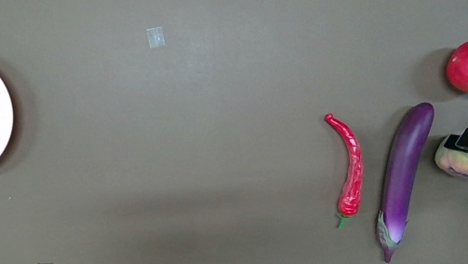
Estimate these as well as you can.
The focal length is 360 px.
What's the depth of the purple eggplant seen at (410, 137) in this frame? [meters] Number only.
0.522
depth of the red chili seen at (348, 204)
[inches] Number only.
21.4
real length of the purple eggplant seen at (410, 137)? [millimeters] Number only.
226
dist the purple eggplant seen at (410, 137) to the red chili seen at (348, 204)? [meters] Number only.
0.132
